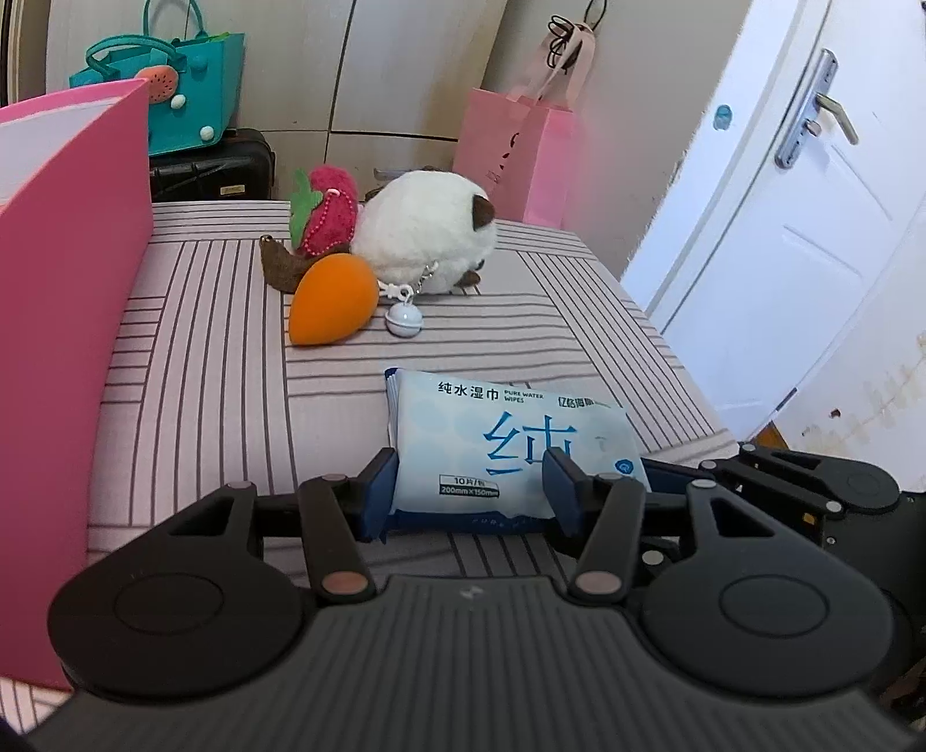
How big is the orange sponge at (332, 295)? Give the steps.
True size ≈ 4.4 cm
Endpoints: (330, 254), (335, 342)
Apparent size = √((335 − 330)² + (342 − 254)²) = 88 px
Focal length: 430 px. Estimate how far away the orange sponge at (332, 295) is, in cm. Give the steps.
Distance from the camera = focal length × true size ÷ apparent size = 430 × 4.4 ÷ 88 = 21.5 cm
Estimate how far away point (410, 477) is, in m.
0.151
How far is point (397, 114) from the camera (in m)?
0.899
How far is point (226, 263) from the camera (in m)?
0.235
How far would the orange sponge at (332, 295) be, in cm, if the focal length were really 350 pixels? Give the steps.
Distance from the camera = focal length × true size ÷ apparent size = 350 × 4.4 ÷ 88 = 17.5 cm
